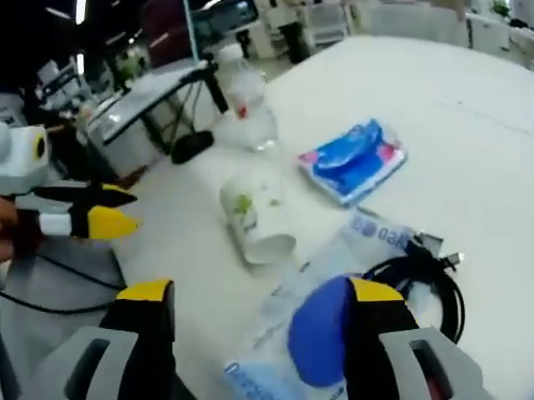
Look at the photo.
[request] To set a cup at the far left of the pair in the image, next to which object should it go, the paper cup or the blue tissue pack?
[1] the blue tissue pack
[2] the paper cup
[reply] [2]
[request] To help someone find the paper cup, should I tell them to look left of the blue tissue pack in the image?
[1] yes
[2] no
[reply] [1]
